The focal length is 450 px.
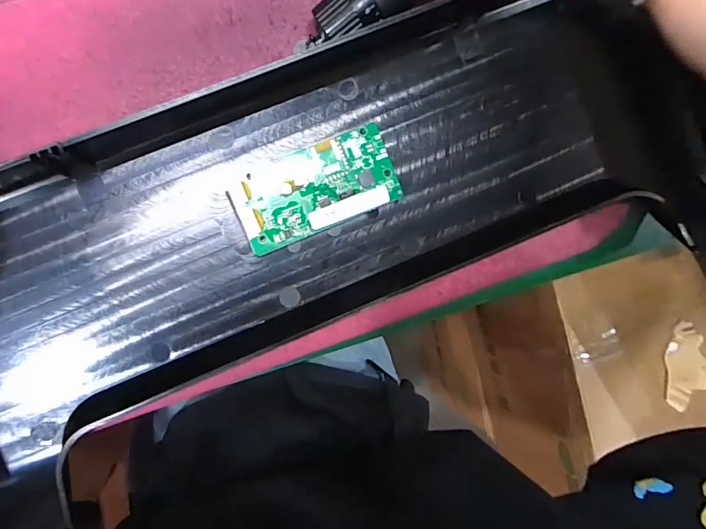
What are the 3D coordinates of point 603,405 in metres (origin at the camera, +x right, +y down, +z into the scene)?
(0.306, 0.176, 0.612)

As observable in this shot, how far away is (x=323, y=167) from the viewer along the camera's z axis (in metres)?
0.263

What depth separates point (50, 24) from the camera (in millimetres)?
233

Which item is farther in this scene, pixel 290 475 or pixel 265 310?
pixel 290 475

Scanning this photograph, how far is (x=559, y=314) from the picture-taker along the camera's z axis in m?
0.606

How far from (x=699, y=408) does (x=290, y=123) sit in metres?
0.668

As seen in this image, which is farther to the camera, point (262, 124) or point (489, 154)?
point (489, 154)

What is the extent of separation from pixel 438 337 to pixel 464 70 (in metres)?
0.744

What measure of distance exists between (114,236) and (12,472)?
145mm

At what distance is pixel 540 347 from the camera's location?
0.649 meters

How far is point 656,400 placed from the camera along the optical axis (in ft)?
2.130

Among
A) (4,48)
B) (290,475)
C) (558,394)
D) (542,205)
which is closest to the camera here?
(4,48)

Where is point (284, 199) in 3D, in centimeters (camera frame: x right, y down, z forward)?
(-4.0, -3.7, 25.6)

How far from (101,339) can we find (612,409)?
1.991 feet

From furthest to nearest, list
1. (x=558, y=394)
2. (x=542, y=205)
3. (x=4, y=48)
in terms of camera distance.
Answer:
(x=558, y=394)
(x=542, y=205)
(x=4, y=48)

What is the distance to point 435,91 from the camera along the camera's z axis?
0.287 metres

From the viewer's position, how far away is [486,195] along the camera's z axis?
0.960 feet

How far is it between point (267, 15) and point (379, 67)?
0.074 metres

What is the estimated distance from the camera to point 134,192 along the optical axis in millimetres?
246

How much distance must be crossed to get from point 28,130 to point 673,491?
0.412 m

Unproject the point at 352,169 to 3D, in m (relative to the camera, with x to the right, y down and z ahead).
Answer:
(-0.002, -0.056, 0.267)

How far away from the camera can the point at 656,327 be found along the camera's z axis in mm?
656

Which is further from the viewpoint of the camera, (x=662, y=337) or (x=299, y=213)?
(x=662, y=337)
